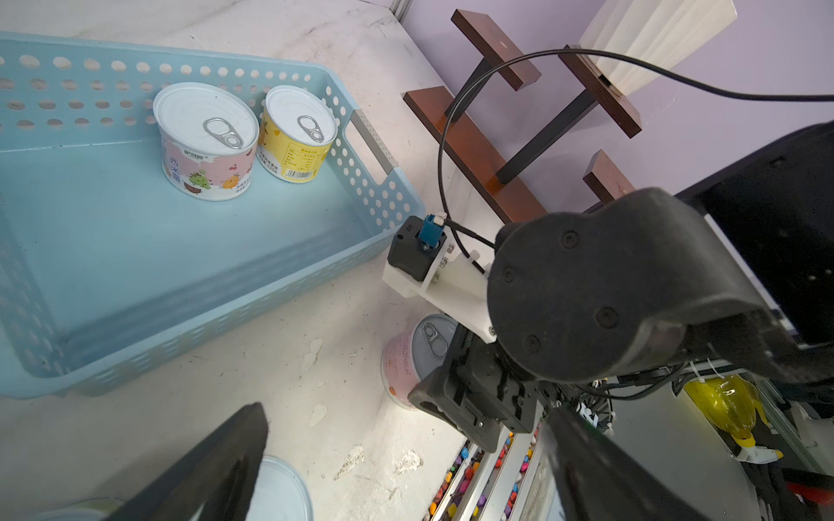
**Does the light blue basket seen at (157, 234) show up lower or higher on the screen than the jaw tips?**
Higher

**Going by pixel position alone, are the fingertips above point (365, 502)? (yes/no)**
Yes

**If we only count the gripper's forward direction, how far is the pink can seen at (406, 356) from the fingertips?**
Approximately 13.3 centimeters

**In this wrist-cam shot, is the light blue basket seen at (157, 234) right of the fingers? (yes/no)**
No

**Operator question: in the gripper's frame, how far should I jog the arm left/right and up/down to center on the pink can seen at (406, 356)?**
0.3 centimeters to the left; 10.3 centimeters down

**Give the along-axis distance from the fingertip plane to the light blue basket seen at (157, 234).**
Approximately 16.7 centimeters

